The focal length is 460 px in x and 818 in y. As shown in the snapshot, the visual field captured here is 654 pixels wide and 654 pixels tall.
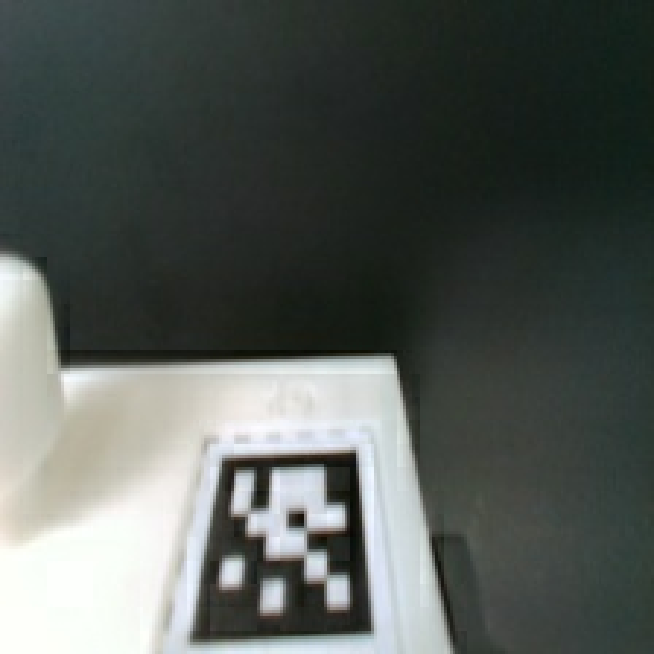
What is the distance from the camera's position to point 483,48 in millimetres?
89

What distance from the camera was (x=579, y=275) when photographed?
0.320ft

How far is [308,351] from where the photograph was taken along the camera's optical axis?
100mm

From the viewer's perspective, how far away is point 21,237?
96mm

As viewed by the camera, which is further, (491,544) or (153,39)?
(491,544)

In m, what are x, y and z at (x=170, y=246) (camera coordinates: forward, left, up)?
(0.096, 0.034, 0.009)

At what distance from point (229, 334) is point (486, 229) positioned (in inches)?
2.19

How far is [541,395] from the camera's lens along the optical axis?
0.336ft

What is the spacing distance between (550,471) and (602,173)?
0.126 ft

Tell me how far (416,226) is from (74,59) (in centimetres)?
7.0

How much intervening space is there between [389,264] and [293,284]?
0.021m

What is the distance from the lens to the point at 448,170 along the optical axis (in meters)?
0.093

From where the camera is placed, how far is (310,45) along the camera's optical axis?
89 mm

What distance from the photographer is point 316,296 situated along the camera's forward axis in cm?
9.8

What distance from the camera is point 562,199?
9.4 cm

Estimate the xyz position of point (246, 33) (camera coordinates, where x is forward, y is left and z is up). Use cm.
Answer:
(8.9, 1.6, 3.1)

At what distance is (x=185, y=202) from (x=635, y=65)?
90 mm

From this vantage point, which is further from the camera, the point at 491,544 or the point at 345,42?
the point at 491,544

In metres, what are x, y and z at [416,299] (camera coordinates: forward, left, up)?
(0.098, -0.018, 0.003)

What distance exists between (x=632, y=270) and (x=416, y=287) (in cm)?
4.5
